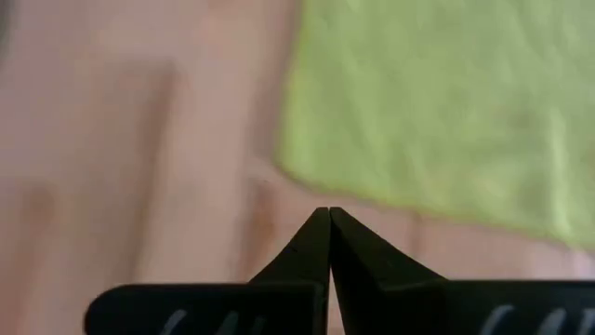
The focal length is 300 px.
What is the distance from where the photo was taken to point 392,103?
0.160m

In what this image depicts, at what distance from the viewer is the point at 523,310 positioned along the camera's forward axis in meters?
0.036

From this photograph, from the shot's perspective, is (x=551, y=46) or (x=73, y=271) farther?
(x=551, y=46)

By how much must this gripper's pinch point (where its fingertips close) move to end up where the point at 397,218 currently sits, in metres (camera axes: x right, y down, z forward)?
(0.037, 0.006, 0.041)

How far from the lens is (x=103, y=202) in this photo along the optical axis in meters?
0.139

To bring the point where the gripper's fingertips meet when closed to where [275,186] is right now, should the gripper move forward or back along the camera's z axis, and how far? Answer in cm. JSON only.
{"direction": "forward", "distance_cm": 3.8}

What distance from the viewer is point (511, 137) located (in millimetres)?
164

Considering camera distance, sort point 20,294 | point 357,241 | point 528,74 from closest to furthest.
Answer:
point 357,241 < point 20,294 < point 528,74

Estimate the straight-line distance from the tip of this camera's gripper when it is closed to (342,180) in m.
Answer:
0.045

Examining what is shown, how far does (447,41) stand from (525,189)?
91 millimetres

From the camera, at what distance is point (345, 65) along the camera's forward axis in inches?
6.35

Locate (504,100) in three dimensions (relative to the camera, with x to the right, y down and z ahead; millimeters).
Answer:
(113, -39, 167)

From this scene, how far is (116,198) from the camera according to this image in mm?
139

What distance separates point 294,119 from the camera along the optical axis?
15.3cm

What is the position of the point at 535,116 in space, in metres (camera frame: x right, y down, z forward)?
(0.130, -0.029, 0.167)

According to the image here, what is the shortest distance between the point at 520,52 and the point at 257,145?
0.526 feet

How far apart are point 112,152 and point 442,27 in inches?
7.35

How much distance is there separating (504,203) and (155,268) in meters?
0.176

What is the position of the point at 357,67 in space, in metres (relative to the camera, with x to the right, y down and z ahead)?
(0.030, -0.055, 0.162)

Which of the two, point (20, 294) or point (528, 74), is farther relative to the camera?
point (528, 74)

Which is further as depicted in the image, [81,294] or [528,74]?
[528,74]

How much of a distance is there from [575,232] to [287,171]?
0.156 meters

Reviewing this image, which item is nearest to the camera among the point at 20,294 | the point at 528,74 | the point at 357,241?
the point at 357,241

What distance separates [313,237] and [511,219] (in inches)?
5.18

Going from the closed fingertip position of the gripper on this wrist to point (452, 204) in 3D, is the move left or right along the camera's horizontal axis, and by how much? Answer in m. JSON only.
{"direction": "right", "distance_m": 0.067}

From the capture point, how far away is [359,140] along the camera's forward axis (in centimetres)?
15.5

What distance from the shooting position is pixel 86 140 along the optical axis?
5.61 inches
